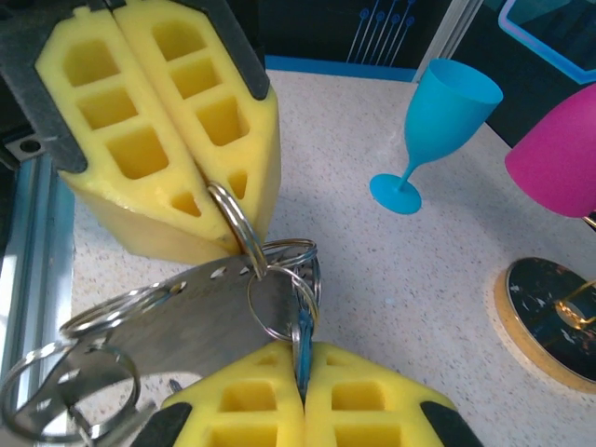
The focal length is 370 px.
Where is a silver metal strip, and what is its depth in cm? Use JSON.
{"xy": [450, 25], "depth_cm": 74.5}
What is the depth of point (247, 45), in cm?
9.0
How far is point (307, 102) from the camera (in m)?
0.589
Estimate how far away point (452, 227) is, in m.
0.475
